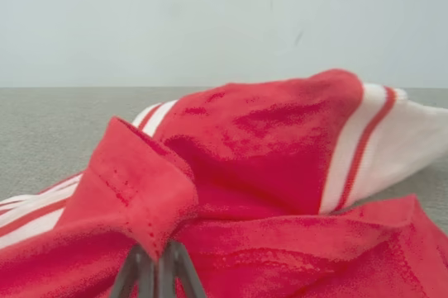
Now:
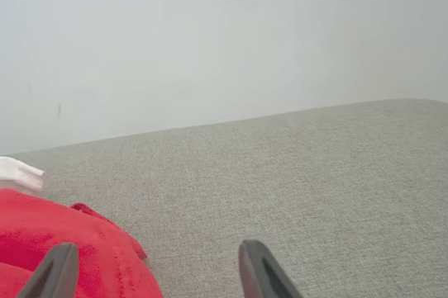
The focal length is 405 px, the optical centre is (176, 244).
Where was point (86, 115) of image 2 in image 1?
[338, 31]
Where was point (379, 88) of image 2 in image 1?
out of view
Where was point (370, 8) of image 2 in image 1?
out of view
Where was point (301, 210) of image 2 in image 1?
out of view
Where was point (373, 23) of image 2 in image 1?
out of view
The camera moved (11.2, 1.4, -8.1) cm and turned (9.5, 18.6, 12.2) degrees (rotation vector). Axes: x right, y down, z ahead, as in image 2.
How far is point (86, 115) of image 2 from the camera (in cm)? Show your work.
Match in image 1: (338, 31)
Lens distortion: small
With the camera's turn undone = (338, 31) rotated by (-9.5, -18.6, -12.2) degrees = (158, 107)
Shift in x = 158 - 86 = 72 px
Pixels from centre = 158 - 176 = -18 px
Depth = (focal length × move right - pixels from centre × move ahead) / shift = (405 × 11.2 - (-18) × (-8.1)) / 72 = (4536 - 145.8) / 72 = 4390.2 / 72 = 61.0 cm
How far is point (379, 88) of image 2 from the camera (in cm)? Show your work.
Match in image 1: out of view, so can't triangulate
Depth ≈ 60.8 cm
